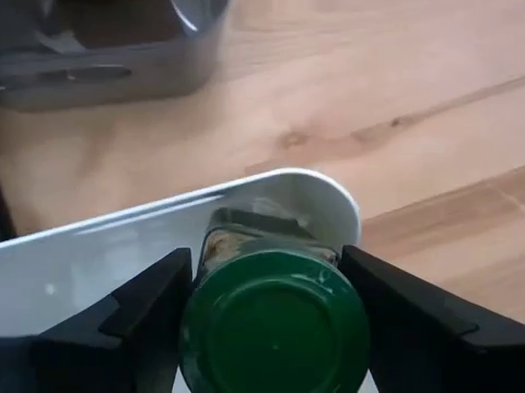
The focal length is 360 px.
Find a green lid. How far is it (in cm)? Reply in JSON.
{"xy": [275, 323], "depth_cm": 7.6}
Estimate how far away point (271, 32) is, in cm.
19.1
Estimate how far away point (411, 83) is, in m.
0.194
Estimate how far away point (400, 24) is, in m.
0.193
